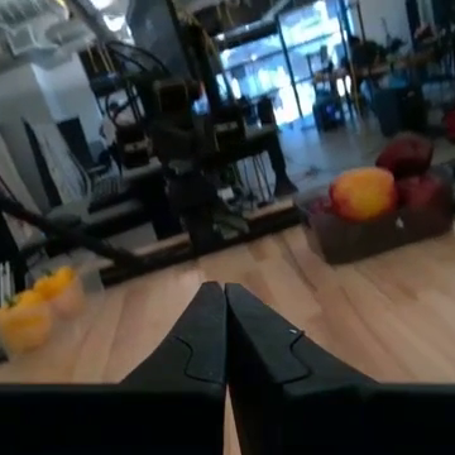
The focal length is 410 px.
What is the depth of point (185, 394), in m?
0.036
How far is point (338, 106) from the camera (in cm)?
475.2
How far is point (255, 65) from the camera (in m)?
4.656
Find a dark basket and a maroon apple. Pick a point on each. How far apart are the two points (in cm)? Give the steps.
Dark basket: pixel (346, 240), depth ≈ 55.2 cm
Maroon apple: pixel (405, 157), depth ≈ 56.4 cm
Difference across the image ≈ 14.3 cm
Depth difference = 56.4 - 55.2 = 1.2 cm
Straight-line distance = √(difference across the image² + depth difference²) = √(14.3² + 1.2²) = 14.4 cm
